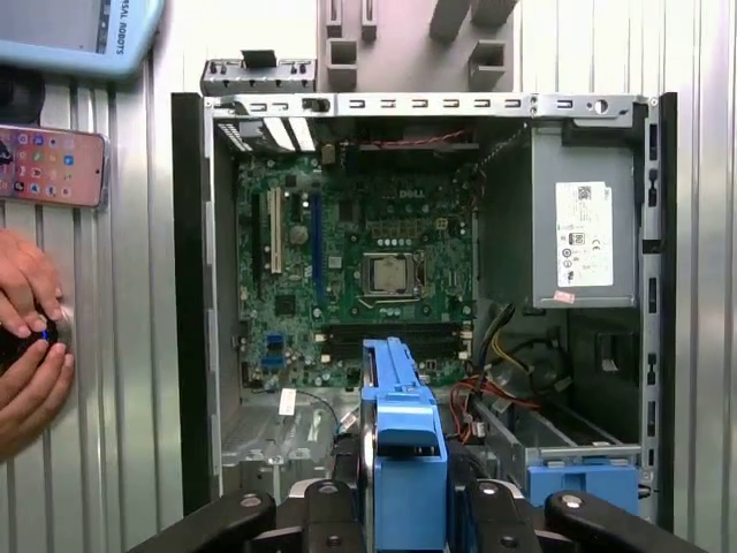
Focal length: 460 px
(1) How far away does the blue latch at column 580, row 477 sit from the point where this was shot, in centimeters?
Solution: 33.4 cm from the camera.
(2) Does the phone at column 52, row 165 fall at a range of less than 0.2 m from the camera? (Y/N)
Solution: N
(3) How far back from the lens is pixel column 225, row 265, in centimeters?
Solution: Somewhere near 43.4 cm.
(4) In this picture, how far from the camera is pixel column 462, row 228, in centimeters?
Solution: Roughly 47.2 cm.
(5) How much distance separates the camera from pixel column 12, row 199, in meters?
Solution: 0.468 m or so.
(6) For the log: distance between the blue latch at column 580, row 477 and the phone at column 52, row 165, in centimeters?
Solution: They're about 56.5 cm apart.
